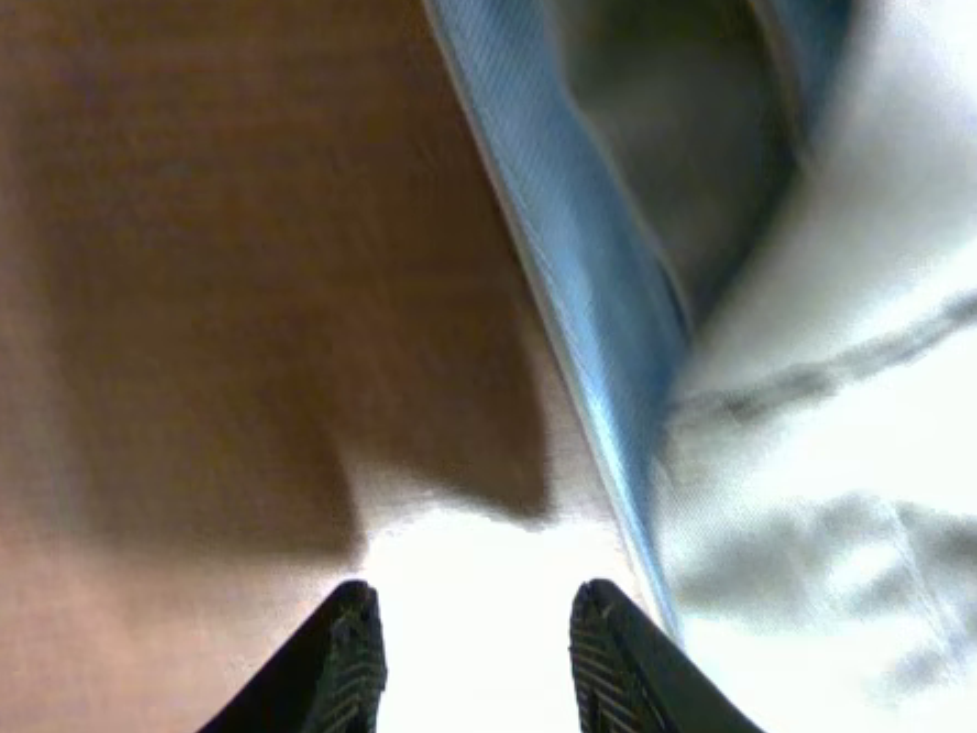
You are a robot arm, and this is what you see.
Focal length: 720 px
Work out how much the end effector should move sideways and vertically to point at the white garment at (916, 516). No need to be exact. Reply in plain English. Correction is 7 cm to the right and 0 cm up.
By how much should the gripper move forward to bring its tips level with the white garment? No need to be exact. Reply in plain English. Around 2 cm forward.
